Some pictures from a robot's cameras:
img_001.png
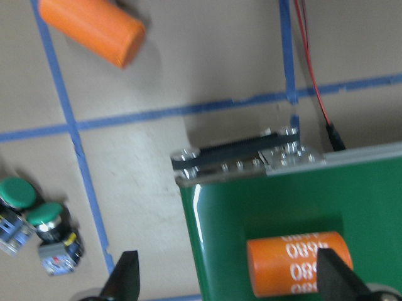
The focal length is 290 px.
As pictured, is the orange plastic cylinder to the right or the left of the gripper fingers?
right
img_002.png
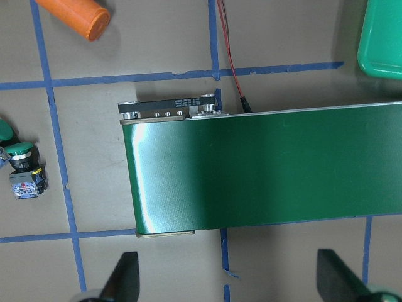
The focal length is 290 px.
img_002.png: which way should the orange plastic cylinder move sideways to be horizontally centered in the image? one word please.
right
